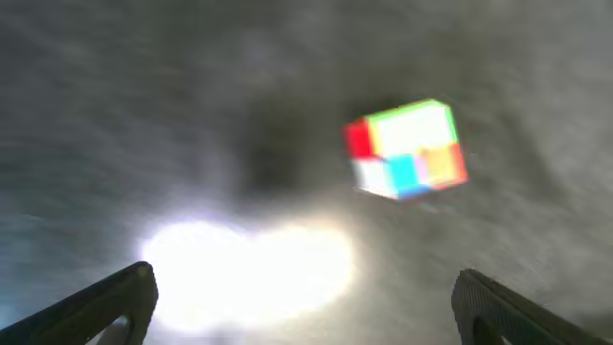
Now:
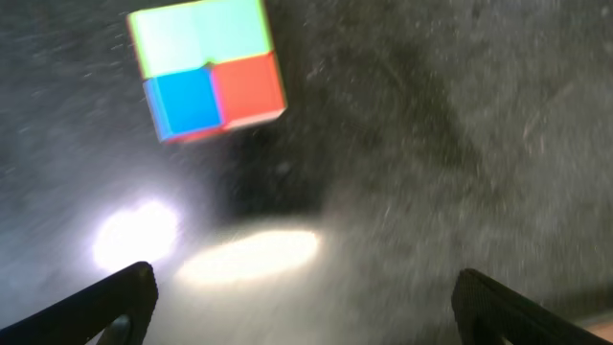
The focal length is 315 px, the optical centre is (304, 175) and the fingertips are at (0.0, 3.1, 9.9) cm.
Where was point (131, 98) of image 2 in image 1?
[341, 169]
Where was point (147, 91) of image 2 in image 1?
[354, 165]
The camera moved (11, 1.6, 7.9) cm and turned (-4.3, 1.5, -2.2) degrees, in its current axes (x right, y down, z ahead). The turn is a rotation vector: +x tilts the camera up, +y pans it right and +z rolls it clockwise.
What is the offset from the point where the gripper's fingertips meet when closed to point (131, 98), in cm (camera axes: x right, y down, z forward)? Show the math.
Same point in image 1: (341, 169)
Lens distortion: small
With the camera's turn undone = (341, 169) rotated by (4.3, -1.5, 2.2) degrees = (333, 147)
Shift in x = 333 - 131 = 202 px
Pixels from centre = 333 - 304 = 29 px
Depth = (focal length * move right - pixels from centre * move ahead) / shift = (315 * 11 - 29 * 7.9) / 202 = (3465 - 229.1) / 202 = 3235.9 / 202 = 16.0 cm
Right of the camera = (x - centre x) * depth / focal length = (131 - 304) * 16.0 / 315 = -8.8 cm
Down from the camera = (y - centre y) * depth / focal length = (98 - 175) * 16.0 / 315 = -3.9 cm
Offset = (right, down, depth) - fingertips = (-8.8, -3.9, 16.0) - (0.0, 3.1, 9.9) = (-8.8, -7.0, 6.1) cm
Would the fingertips close on that exact spot? no
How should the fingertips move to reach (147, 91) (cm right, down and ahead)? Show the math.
Same point in image 1: (354, 165)
Lens distortion: small
With the camera's turn undone = (354, 165) rotated by (4.3, -1.5, 2.2) degrees = (347, 143)
Shift in x = 347 - 147 = 200 px
Pixels from centre = 347 - 304 = 43 px
Depth = (focal length * move right - pixels from centre * move ahead) / shift = (315 * 11 - 43 * 7.9) / 200 = (3465 - 339.7) / 200 = 3125.3 / 200 = 15.6 cm
Right of the camera = (x - centre x) * depth / focal length = (147 - 304) * 15.6 / 315 = -7.8 cm
Down from the camera = (y - centre y) * depth / focal length = (91 - 175) * 15.6 / 315 = -4.2 cm
Offset = (right, down, depth) - fingertips = (-7.8, -4.2, 15.6) - (0.0, 3.1, 9.9) = (-7.8, -7.3, 5.7) cm
Would the fingertips close on that exact spot? no
